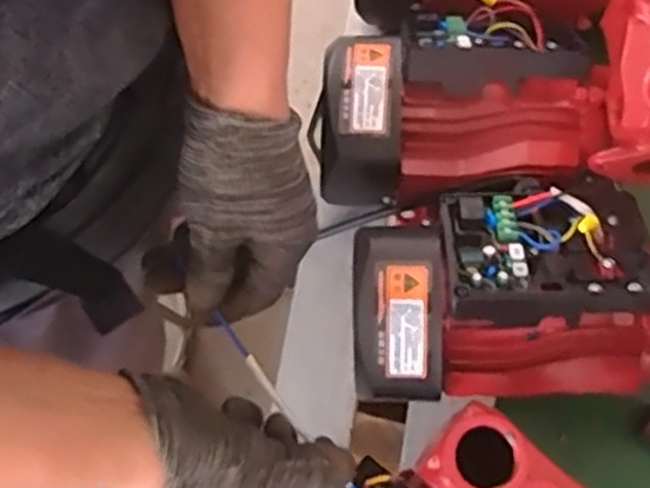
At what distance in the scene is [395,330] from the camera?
1.524ft

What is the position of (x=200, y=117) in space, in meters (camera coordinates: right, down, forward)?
(-0.064, -0.066, 0.404)

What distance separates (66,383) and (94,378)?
0.016 m

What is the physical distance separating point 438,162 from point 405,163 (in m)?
0.023

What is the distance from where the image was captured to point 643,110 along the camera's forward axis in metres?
0.432

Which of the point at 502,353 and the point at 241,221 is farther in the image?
the point at 502,353

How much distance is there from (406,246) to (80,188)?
7.58 inches

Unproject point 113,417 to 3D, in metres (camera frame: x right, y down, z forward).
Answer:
(-0.103, 0.085, 0.387)

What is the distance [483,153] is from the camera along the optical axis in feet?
1.726

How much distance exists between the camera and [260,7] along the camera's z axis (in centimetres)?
38.8

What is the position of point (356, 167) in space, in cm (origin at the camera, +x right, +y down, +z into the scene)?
(2.2, -5.4, 54.4)

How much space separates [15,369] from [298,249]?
0.156m

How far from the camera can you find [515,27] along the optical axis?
551 millimetres

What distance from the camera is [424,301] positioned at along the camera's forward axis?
1.517 ft

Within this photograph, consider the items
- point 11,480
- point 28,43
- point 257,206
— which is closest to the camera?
point 28,43

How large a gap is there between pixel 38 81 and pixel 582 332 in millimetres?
337

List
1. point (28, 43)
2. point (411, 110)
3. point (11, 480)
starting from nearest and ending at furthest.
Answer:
1. point (28, 43)
2. point (11, 480)
3. point (411, 110)

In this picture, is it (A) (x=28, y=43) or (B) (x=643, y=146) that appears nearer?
(A) (x=28, y=43)

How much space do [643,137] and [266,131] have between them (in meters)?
0.221

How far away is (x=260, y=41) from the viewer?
1.290 ft

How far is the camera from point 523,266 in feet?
1.501

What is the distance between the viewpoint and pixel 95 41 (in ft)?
1.151
